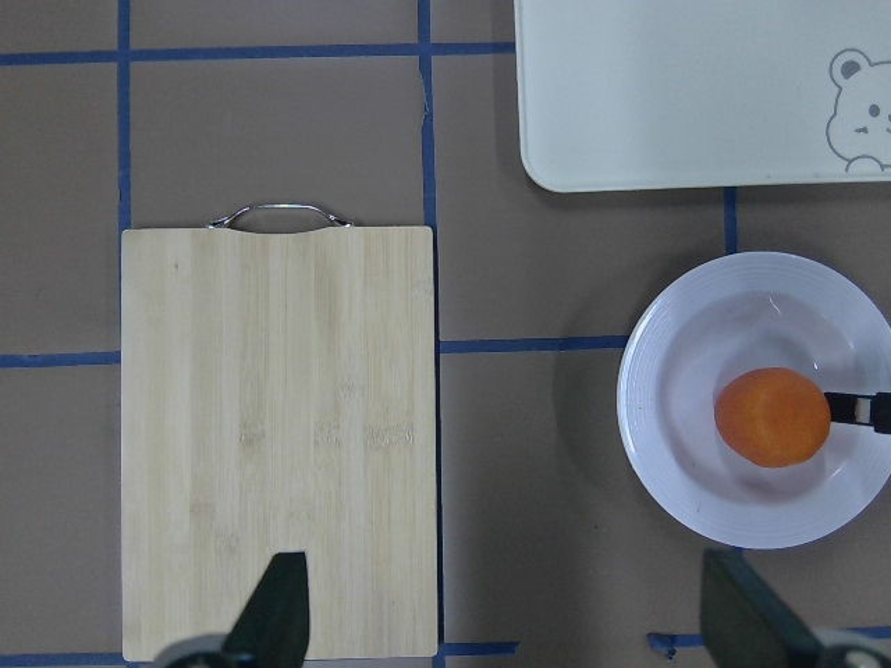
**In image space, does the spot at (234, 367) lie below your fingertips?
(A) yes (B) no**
(B)

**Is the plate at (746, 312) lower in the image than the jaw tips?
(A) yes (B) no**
(B)

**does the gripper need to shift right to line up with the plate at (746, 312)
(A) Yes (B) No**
(A)

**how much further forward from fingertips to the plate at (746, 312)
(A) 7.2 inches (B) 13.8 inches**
(B)

